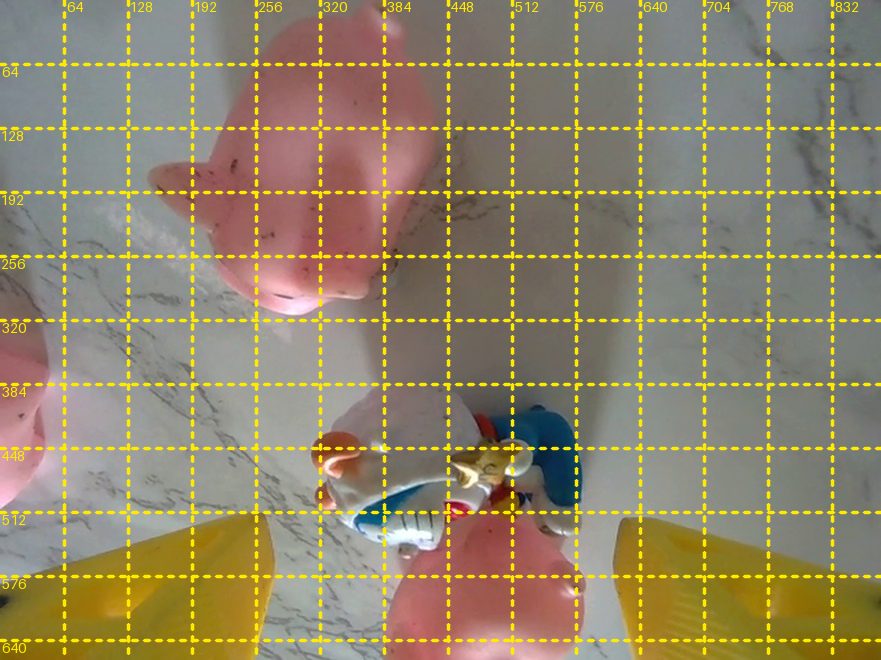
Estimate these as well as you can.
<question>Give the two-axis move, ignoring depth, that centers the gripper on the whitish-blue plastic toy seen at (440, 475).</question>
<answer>0.0 centimetres left, then 1.6 centimetres up</answer>
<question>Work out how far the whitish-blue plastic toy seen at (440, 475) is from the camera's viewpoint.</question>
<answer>around 8.5 centimetres</answer>
